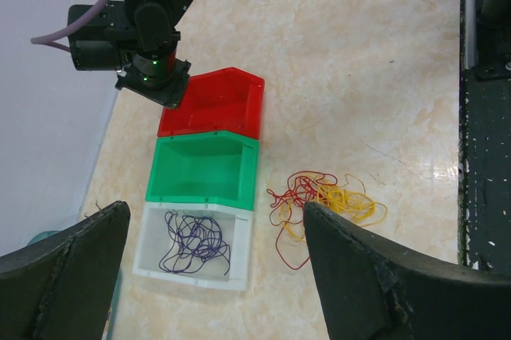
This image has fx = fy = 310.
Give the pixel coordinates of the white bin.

(193, 278)

